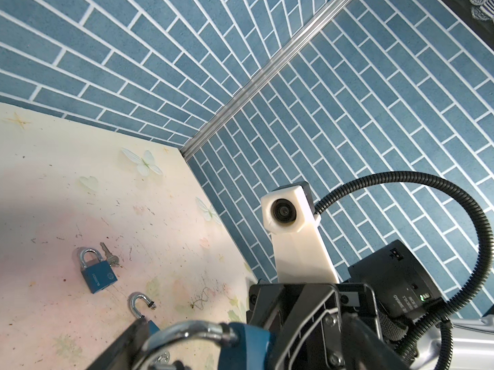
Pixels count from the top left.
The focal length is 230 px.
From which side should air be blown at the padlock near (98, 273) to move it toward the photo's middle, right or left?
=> Left.
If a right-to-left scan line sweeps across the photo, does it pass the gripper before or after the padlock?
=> Before.
